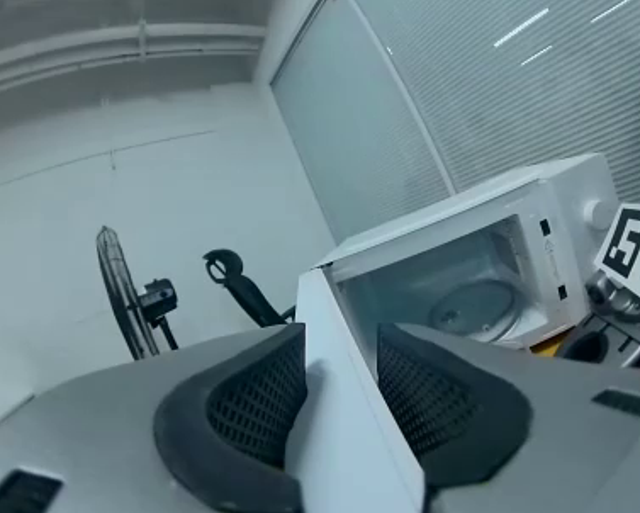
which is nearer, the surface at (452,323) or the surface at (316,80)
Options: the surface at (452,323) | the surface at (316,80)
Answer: the surface at (452,323)
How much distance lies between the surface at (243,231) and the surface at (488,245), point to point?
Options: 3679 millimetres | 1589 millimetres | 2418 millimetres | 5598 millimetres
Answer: 1589 millimetres
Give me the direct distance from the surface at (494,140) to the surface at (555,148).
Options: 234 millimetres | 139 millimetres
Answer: 234 millimetres
